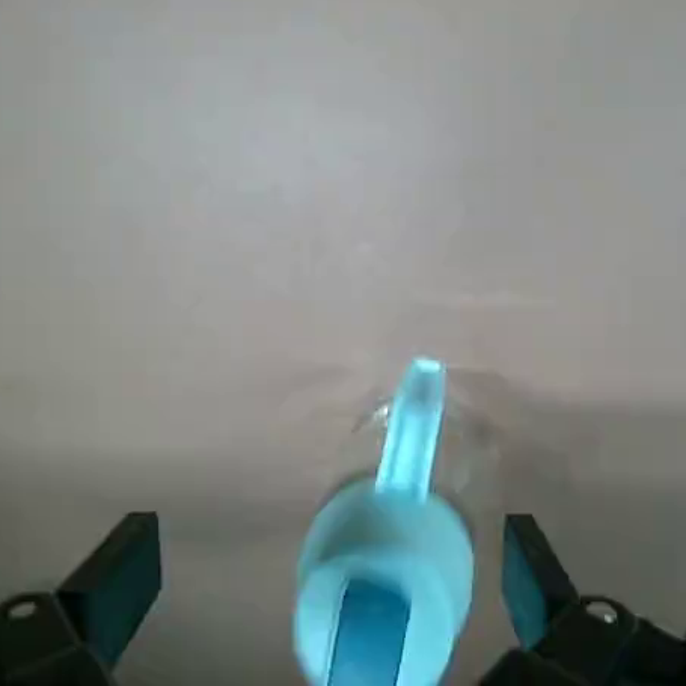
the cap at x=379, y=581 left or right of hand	right
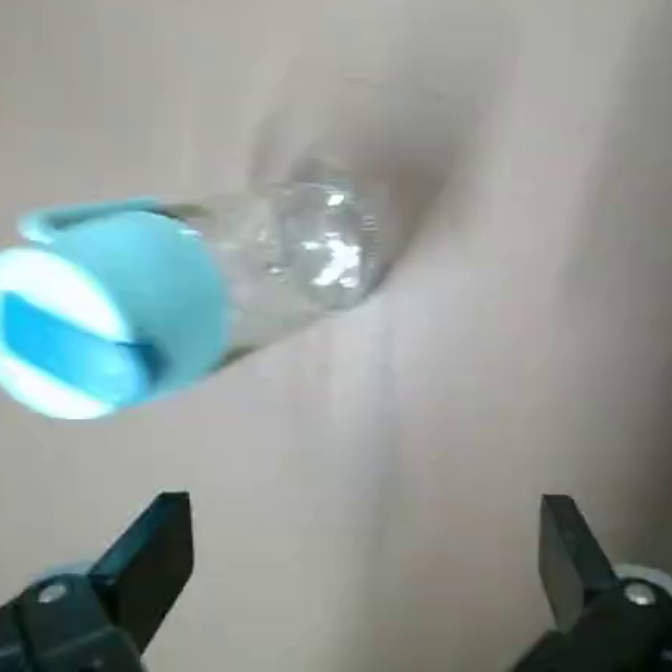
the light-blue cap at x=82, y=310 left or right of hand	left
